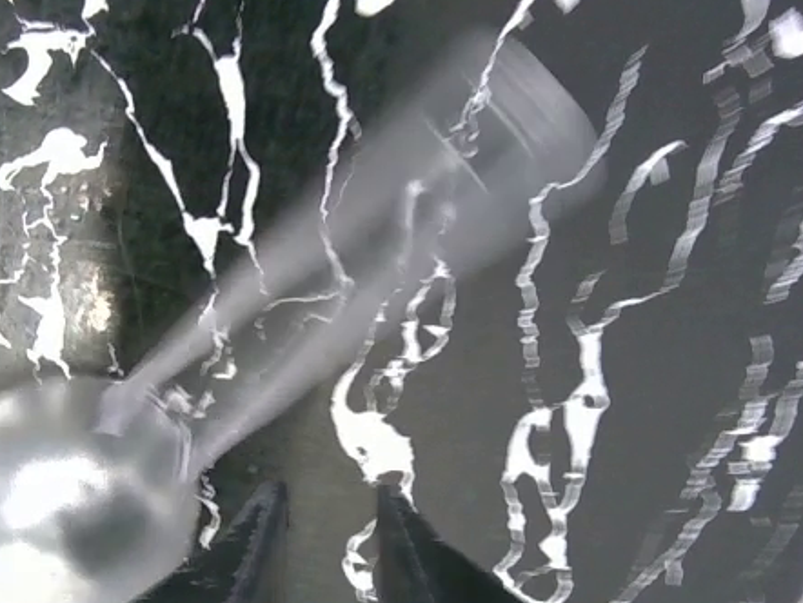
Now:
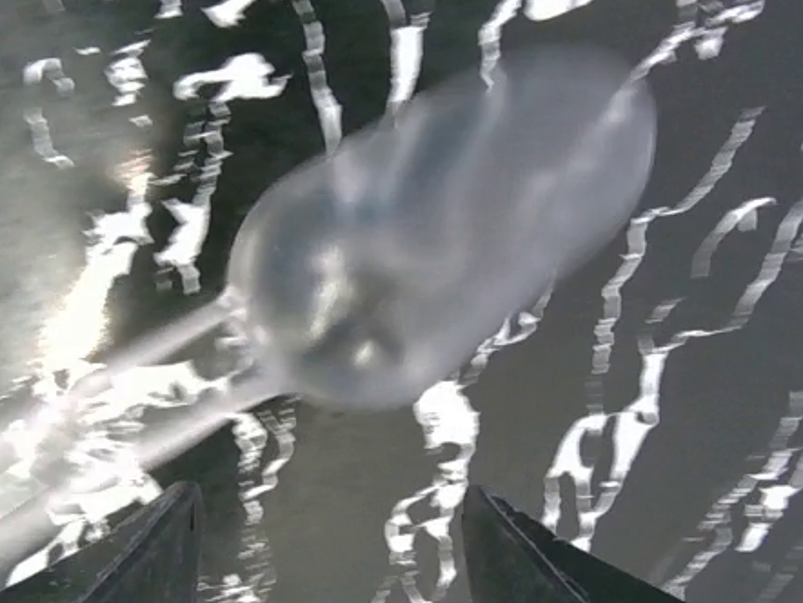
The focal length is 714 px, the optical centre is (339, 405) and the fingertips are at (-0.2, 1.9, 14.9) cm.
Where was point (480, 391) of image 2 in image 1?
[404, 415]
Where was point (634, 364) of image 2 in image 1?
[570, 348]
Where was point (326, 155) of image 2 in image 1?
[178, 209]
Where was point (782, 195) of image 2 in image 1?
[691, 135]
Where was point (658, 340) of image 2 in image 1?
[588, 319]
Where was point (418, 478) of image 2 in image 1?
[363, 514]
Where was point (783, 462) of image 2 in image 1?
[760, 412]
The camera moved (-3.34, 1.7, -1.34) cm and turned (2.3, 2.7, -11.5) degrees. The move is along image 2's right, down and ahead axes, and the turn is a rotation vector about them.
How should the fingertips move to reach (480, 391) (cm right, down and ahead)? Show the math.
Same point in image 1: (404, 415)
Lens distortion: small
Corrected for the turn = (404, 415) rotated by (-2.3, -2.7, 11.5) degrees = (364, 453)
Disparity in x = 364 - 480 = -116 px
Pixels from centre = 364 - 339 = 25 px
Depth = (focal length * move right - pixels from centre * move ahead) / disparity = (714 * (-3.34) - 25 * (-1.34)) / (-116) = (-2384.76 - (-33.5)) / (-116) = -2351.26 / (-116) = 20.3 cm
Right of the camera = (x - centre x) * depth / focal length = (480 - 339) * 20.3 / 714 = 4.0 cm
Down from the camera = (y - centre y) * depth / focal length = (391 - 405) * 20.3 / 714 = -0.4 cm
From the fingertips = (right, down, depth) - fingertips = (4.0, -0.4, 20.3) - (-0.2, 1.9, 14.9) = (4.2, -2.3, 5.4) cm
Between the fingers? no
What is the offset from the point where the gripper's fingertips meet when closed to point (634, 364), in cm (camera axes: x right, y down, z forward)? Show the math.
Same point in image 1: (570, 348)
Lens distortion: small
Corrected for the turn = (570, 348) rotated by (-2.3, -2.7, 11.5) degrees = (537, 420)
Disparity in x = 537 - 634 = -97 px
Pixels from centre = 537 - 339 = 198 px
Depth = (focal length * move right - pixels from centre * move ahead) / disparity = (714 * (-3.34) - 198 * (-1.34)) / (-97) = (-2384.76 - (-265.32)) / (-97) = -2119.44 / (-97) = 21.8 cm
Right of the camera = (x - centre x) * depth / focal length = (634 - 339) * 21.8 / 714 = 9.0 cm
Down from the camera = (y - centre y) * depth / focal length = (364 - 405) * 21.8 / 714 = -1.3 cm
From the fingertips = (right, down, depth) - fingertips = (9.0, -1.3, 21.8) - (-0.2, 1.9, 14.9) = (9.2, -3.2, 6.9) cm
Between the fingers? no
